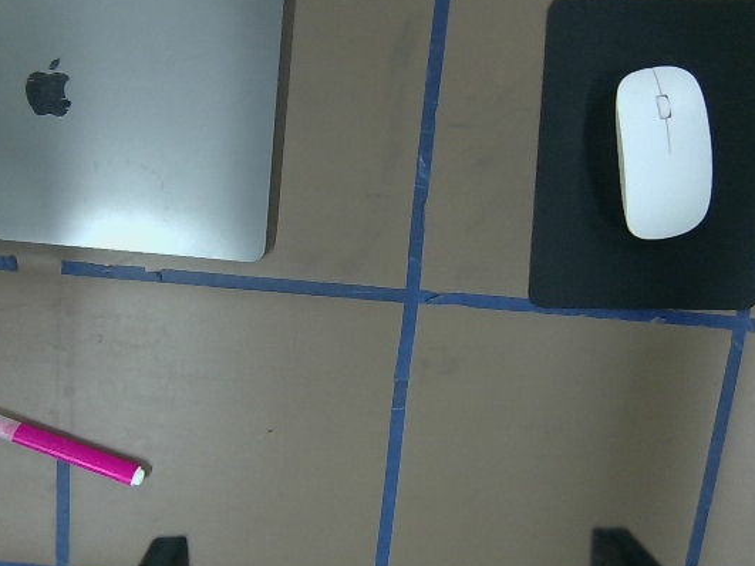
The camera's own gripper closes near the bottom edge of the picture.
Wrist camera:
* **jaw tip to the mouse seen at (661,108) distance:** 367 mm
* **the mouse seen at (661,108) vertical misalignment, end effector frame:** 160 mm up
